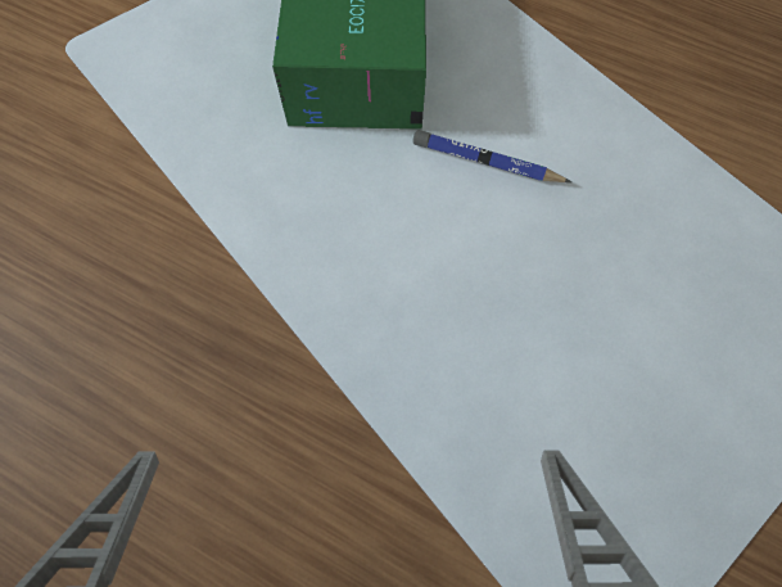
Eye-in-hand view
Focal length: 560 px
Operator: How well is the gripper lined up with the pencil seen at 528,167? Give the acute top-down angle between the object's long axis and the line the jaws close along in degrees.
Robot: 19°.
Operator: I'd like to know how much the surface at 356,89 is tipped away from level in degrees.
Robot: 90°.
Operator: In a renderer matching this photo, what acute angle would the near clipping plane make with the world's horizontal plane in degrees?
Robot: 23°.
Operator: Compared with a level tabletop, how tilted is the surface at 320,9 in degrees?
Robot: 0°.
